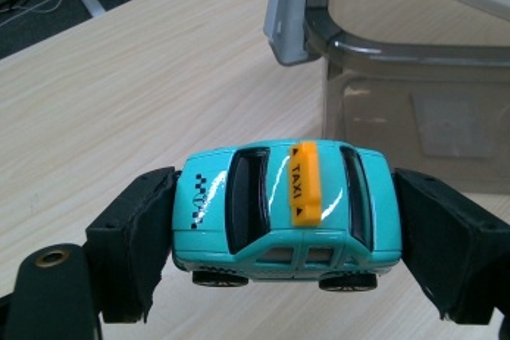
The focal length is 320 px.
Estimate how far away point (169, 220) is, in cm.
8.1
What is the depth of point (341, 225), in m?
0.07
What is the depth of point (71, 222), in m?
0.24
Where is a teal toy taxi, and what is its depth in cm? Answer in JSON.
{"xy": [285, 215], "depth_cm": 6.6}
